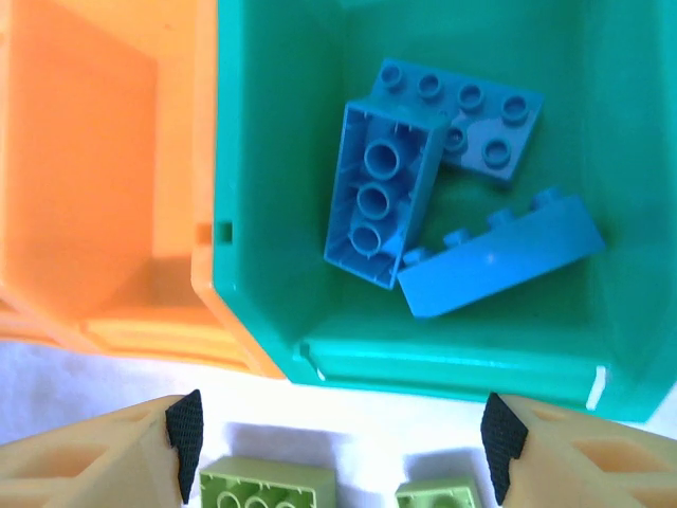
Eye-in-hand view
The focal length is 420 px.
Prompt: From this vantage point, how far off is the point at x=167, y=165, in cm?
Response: 23.8 cm.

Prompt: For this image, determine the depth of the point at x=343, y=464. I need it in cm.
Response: 19.2 cm.

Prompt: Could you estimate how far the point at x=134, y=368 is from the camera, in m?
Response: 0.250 m.

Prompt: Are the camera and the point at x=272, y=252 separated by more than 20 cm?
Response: No.

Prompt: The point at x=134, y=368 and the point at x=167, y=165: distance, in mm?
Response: 123 mm.

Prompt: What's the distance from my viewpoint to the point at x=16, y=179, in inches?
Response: 6.9 in.

